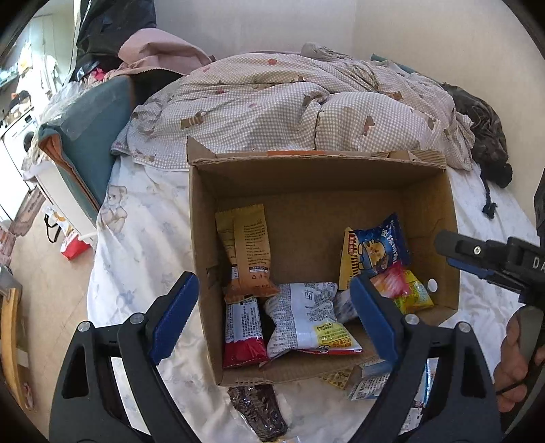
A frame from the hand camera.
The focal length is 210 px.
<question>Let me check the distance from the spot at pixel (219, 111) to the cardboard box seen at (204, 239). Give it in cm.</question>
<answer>41.0</answer>
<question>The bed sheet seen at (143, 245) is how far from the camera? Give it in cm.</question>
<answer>29.1</answer>
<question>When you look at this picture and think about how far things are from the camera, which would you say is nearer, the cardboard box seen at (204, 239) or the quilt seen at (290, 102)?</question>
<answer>cardboard box</answer>
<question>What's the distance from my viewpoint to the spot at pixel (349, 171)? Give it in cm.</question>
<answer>19.7</answer>
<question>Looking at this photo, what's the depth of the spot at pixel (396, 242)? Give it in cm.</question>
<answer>23.7</answer>
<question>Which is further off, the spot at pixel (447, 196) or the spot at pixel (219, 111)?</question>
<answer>spot at pixel (219, 111)</answer>
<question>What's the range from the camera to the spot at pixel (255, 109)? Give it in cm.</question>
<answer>42.5</answer>
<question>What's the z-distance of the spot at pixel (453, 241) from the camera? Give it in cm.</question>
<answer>11.2</answer>
